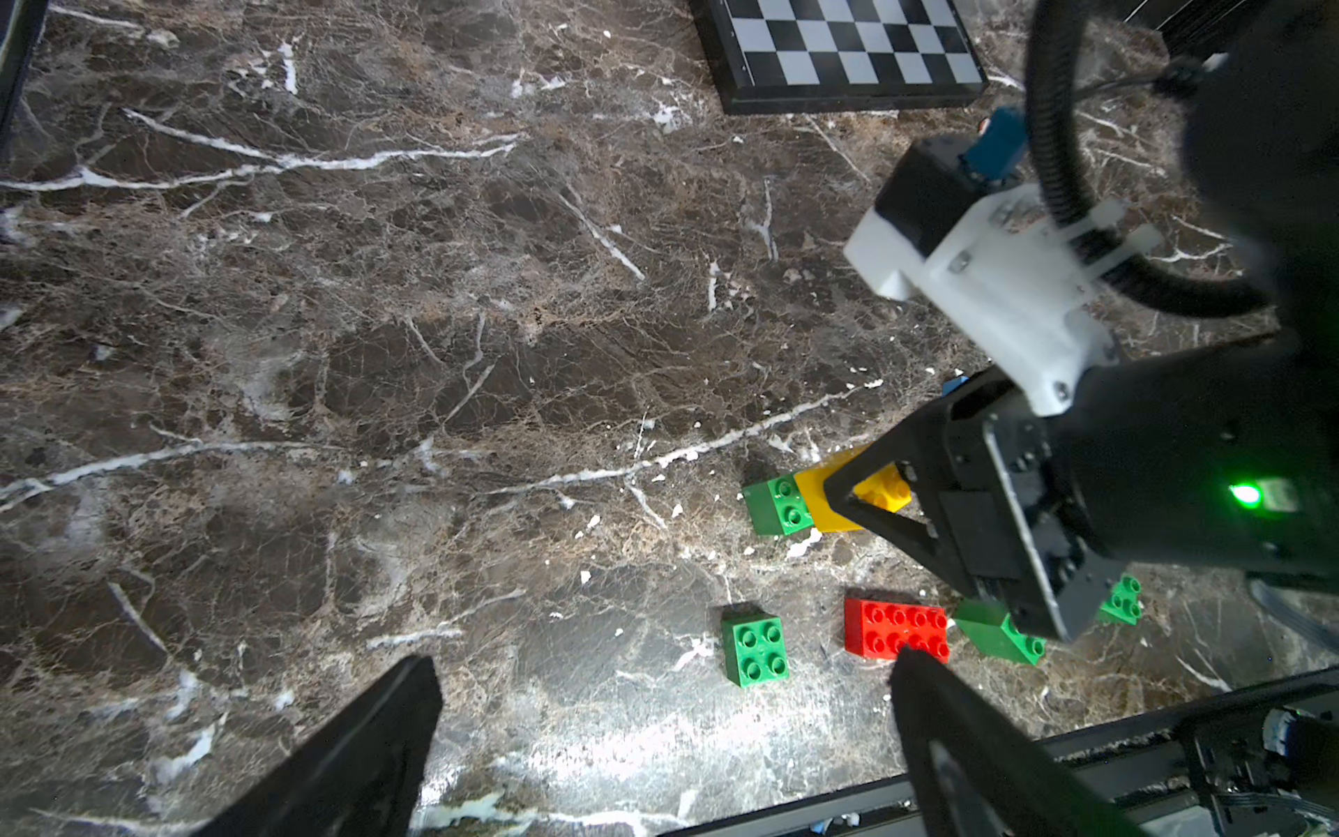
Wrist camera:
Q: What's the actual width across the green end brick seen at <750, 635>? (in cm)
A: approximately 3.6 centimeters
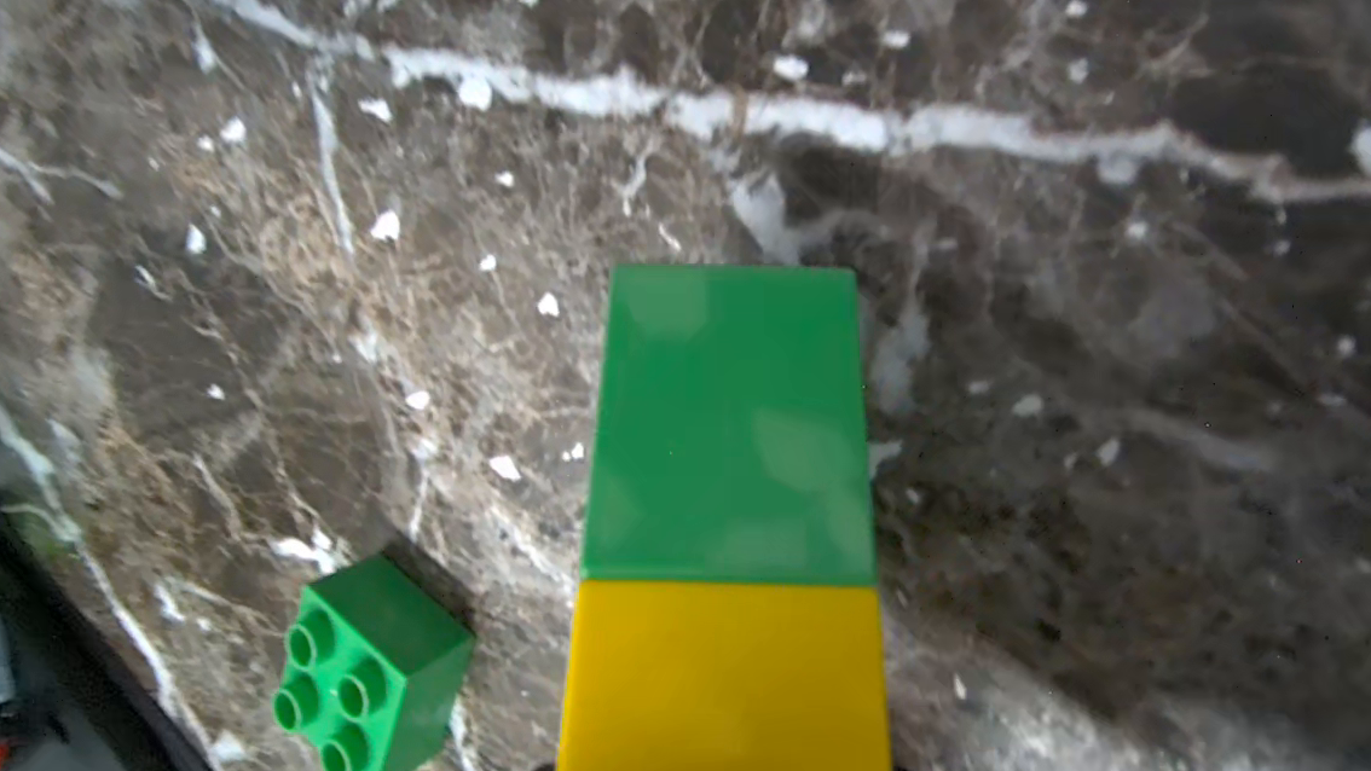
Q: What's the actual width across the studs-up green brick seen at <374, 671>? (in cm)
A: approximately 4.2 centimeters
